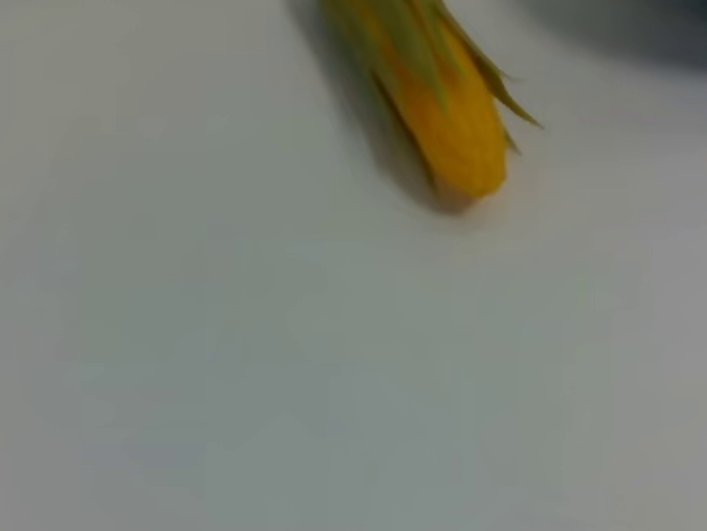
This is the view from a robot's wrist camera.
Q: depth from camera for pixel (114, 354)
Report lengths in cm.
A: 48.5
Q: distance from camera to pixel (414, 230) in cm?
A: 52.8
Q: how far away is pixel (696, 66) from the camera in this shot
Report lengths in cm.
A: 59.3
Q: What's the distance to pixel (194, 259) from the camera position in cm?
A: 52.0
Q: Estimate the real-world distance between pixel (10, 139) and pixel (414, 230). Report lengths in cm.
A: 20.8
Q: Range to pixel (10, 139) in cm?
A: 58.0
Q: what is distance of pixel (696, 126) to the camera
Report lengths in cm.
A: 56.5
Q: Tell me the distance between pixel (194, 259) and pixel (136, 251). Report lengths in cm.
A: 2.7
